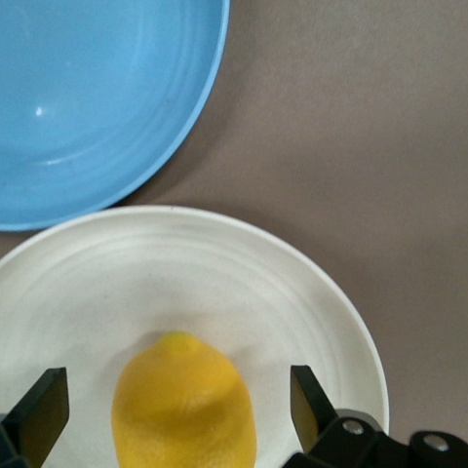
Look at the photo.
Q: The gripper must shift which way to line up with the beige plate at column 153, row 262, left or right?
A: left
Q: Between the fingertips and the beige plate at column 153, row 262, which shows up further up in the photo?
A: the beige plate at column 153, row 262
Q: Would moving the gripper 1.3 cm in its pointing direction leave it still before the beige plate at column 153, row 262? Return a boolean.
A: true
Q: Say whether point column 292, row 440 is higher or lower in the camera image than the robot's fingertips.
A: lower
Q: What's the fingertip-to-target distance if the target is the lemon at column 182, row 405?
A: 13 mm
